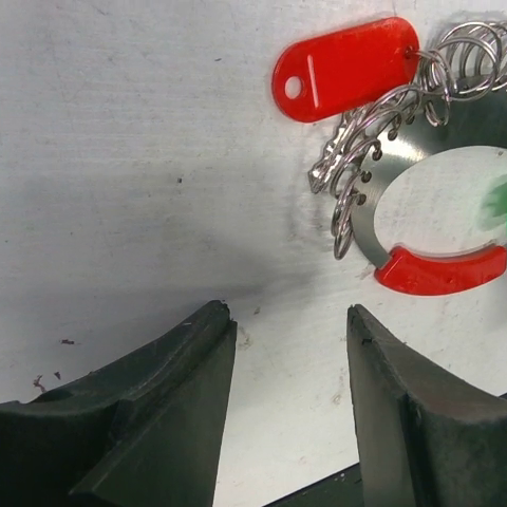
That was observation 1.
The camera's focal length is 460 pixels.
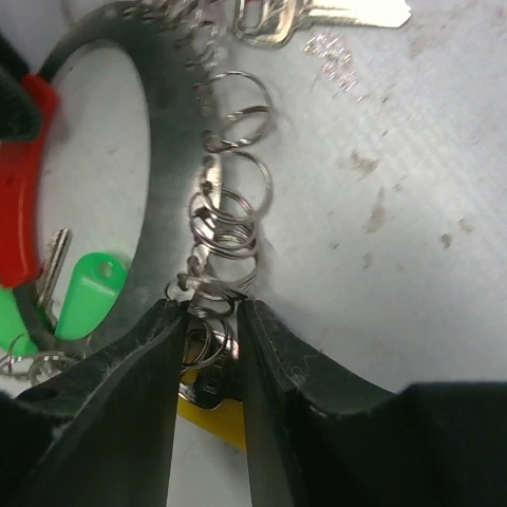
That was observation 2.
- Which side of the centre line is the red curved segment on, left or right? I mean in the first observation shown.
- Right
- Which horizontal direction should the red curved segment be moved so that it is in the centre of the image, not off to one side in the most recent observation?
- Right
